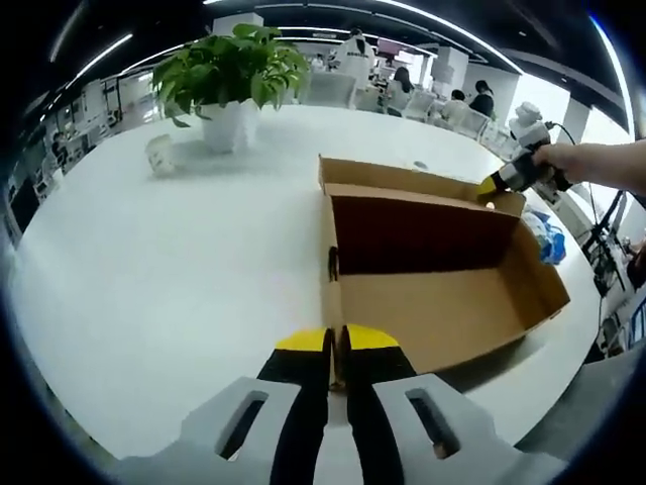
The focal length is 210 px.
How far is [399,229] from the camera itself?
0.689 feet

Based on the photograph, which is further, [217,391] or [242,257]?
[242,257]

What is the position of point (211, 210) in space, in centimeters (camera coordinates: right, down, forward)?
(-18.7, -3.6, 29.3)

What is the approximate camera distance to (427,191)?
0.353m

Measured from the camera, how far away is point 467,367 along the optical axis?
0.525 ft

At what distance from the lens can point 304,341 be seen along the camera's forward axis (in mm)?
92

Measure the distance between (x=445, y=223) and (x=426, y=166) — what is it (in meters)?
0.359

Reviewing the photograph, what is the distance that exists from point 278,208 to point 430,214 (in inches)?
8.34

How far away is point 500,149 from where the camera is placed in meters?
2.435

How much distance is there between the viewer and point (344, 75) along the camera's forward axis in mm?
1409

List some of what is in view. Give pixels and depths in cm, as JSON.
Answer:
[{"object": "white table", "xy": [151, 273], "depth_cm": 19.9}, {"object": "small cup", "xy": [159, 155], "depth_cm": 32.3}, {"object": "potted plant", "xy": [227, 76], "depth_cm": 28.7}, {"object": "open brown cardboard shoe box", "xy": [434, 303], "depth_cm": 20.9}]

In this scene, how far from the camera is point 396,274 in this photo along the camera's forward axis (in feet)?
0.767

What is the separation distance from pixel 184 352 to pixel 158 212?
0.250m

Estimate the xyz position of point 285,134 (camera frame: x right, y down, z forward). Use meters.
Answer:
(-0.131, -0.276, 0.541)

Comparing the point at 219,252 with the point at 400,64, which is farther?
the point at 400,64

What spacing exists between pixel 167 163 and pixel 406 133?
770 millimetres

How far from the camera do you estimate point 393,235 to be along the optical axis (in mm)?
214

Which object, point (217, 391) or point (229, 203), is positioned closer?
point (217, 391)
